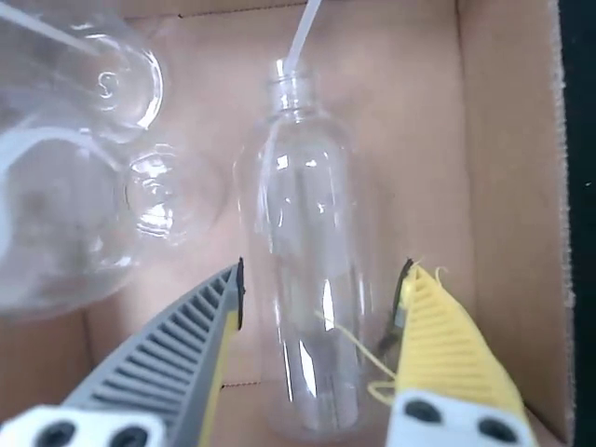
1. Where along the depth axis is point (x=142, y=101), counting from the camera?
approx. 15.7 cm
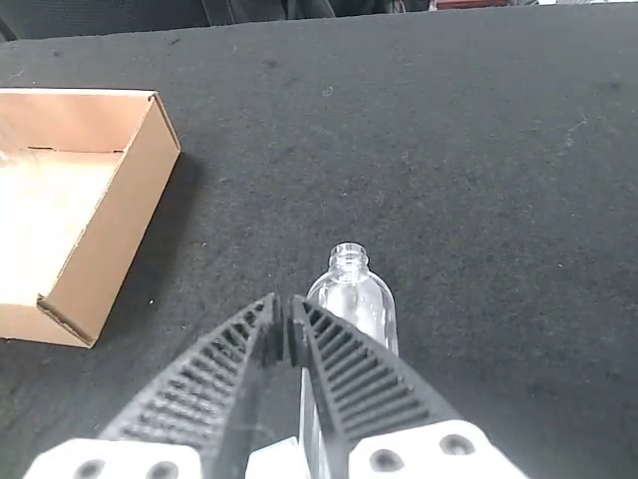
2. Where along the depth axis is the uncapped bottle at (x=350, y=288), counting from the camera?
approx. 20.8 cm
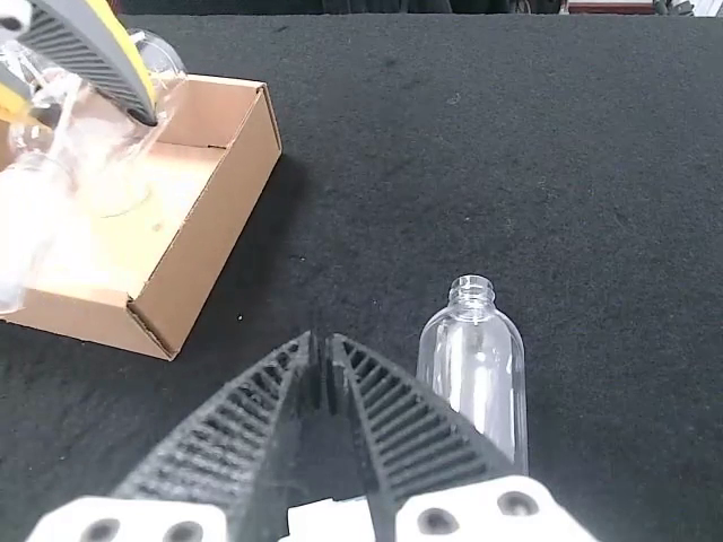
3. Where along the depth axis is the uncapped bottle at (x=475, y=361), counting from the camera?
approx. 19.1 cm
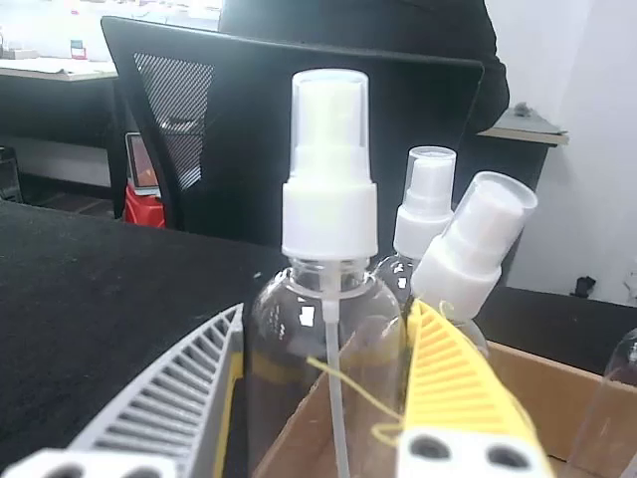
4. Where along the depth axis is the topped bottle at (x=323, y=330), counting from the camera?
approx. 10.7 cm
